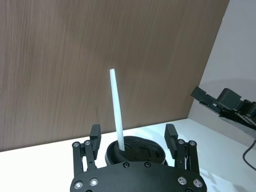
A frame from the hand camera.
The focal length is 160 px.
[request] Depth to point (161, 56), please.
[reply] ~53.0 cm
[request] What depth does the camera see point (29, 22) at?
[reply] ~27.8 cm
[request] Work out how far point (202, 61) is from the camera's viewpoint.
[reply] ~72.1 cm
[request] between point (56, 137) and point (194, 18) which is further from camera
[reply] Point (194, 18)
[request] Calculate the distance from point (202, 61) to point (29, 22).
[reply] ~68.0 cm
